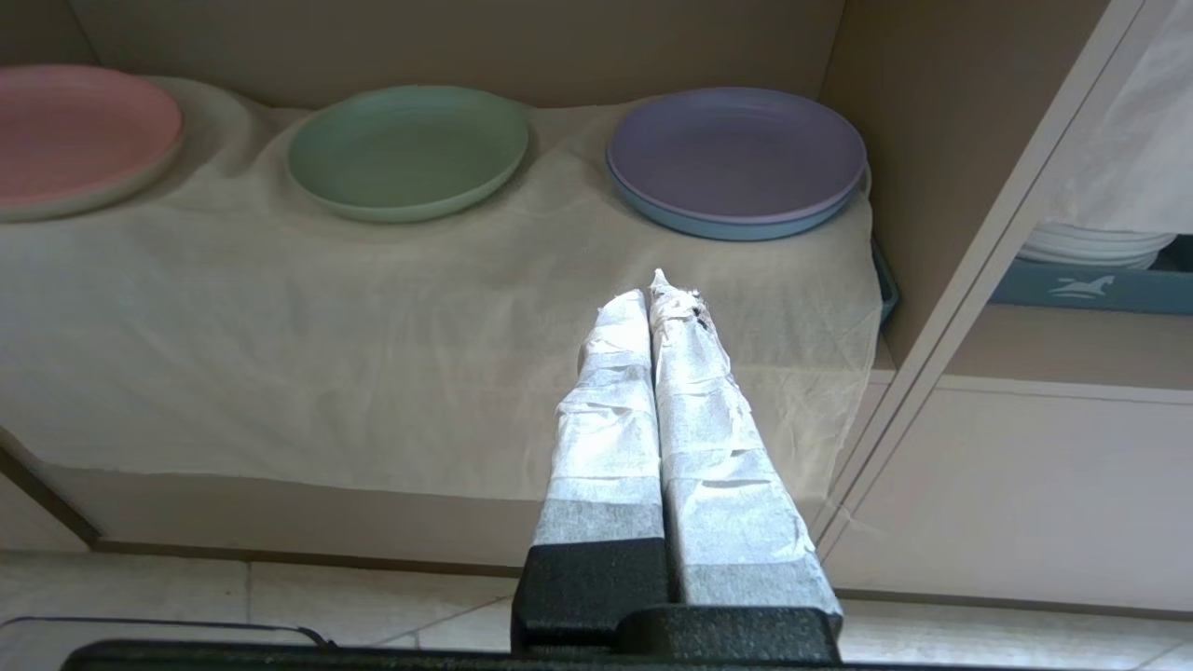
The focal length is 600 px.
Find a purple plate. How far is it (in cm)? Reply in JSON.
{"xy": [731, 155], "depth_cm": 48.9}
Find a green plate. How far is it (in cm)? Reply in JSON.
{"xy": [404, 155], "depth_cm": 50.3}
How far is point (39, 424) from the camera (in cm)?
51.3
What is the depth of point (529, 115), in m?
0.54
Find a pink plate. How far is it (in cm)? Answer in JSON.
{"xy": [89, 119], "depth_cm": 50.6}
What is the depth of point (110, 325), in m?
0.43
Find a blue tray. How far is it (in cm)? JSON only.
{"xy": [1049, 285], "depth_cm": 47.4}
